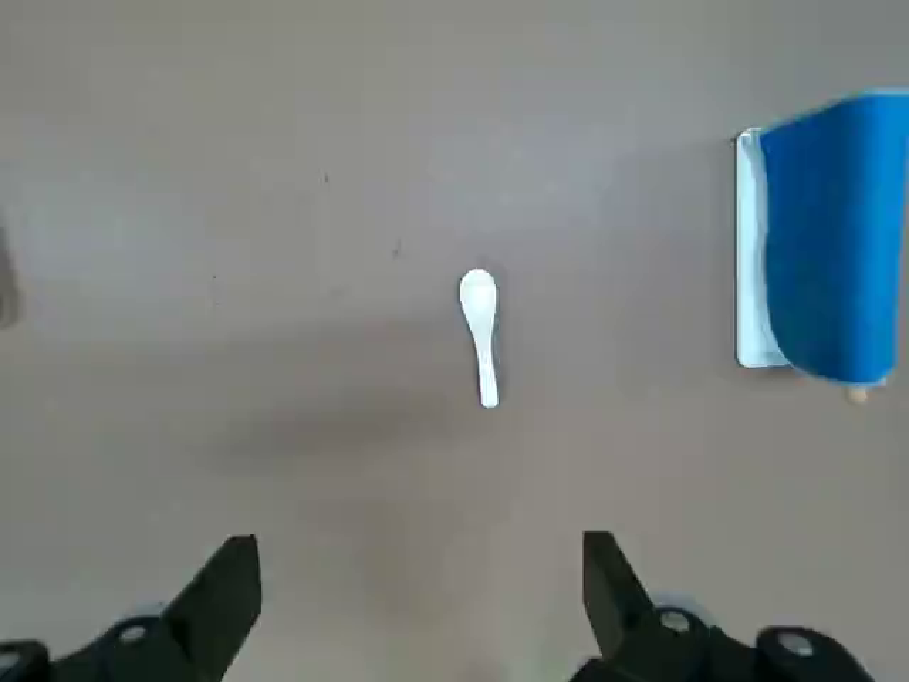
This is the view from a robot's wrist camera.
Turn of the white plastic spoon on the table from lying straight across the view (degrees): 88 deg
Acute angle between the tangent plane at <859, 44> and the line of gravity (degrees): 90 deg
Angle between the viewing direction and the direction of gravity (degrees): 10 deg
